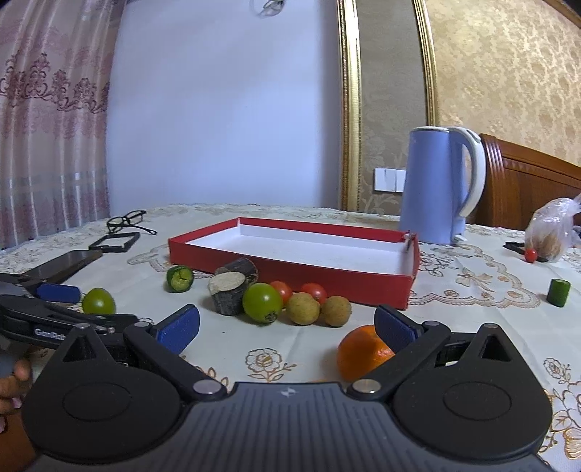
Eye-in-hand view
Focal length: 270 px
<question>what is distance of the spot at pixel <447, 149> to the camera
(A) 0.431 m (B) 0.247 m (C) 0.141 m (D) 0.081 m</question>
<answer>A</answer>
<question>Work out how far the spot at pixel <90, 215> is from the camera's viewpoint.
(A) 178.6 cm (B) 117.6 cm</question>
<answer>B</answer>
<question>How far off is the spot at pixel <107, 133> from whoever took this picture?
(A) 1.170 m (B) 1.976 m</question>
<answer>A</answer>
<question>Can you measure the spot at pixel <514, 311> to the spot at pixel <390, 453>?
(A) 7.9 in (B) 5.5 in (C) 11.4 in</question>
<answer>C</answer>
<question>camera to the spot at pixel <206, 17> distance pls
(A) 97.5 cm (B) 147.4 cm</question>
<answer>A</answer>
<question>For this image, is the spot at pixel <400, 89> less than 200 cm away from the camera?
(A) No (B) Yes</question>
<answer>B</answer>
